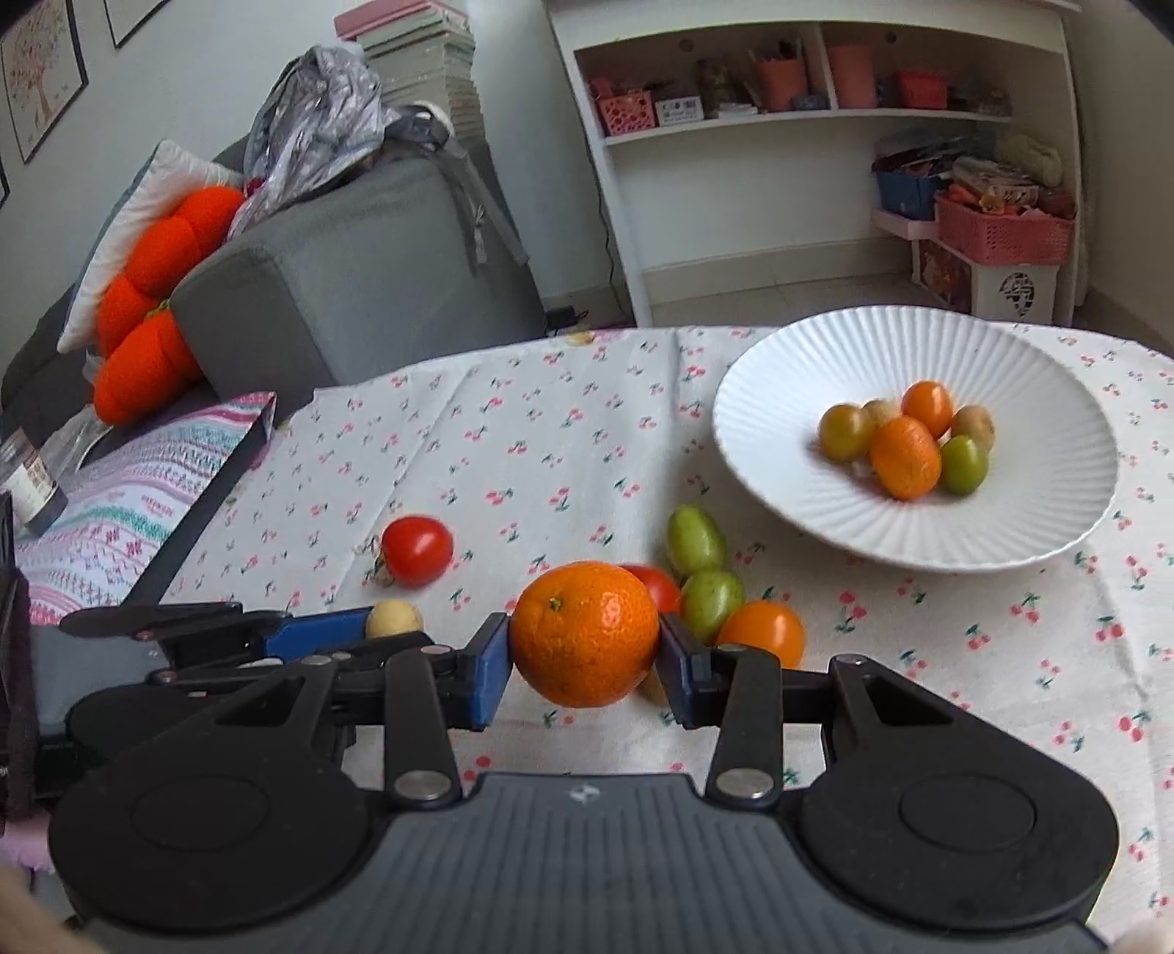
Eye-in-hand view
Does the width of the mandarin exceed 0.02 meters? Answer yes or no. yes
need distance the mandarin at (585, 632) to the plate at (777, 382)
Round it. 0.21 meters
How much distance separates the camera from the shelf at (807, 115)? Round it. 0.81 meters
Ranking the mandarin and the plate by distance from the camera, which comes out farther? the plate
